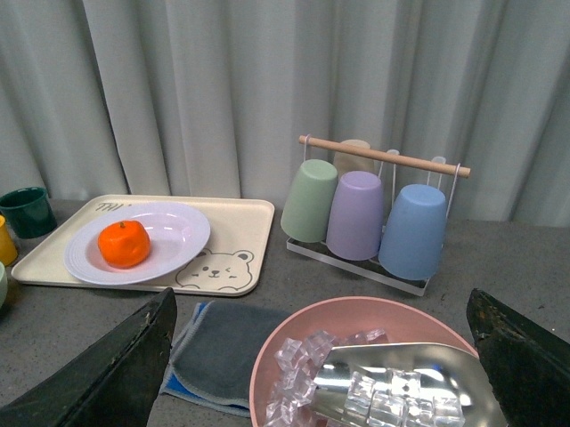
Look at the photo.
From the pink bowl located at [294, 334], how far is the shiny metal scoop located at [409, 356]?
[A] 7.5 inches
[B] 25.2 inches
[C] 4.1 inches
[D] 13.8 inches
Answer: C
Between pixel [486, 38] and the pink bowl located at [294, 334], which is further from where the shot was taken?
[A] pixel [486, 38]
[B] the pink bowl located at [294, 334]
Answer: A
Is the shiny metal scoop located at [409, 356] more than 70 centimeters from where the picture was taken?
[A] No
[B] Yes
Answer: A
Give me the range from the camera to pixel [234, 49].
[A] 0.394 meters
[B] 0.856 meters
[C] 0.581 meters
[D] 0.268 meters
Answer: C
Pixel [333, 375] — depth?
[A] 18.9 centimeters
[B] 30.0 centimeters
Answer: B
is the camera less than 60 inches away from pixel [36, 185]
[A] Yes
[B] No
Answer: A
